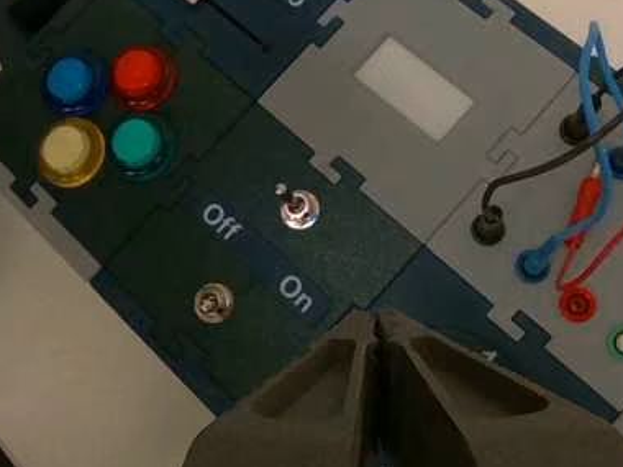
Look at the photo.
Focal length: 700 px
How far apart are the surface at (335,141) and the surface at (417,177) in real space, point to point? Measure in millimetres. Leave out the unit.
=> 39
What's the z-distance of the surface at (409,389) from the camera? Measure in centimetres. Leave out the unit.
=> 9.5
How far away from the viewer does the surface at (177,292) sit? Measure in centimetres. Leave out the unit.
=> 30.0
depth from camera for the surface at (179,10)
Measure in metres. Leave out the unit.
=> 0.326
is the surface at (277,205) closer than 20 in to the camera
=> yes
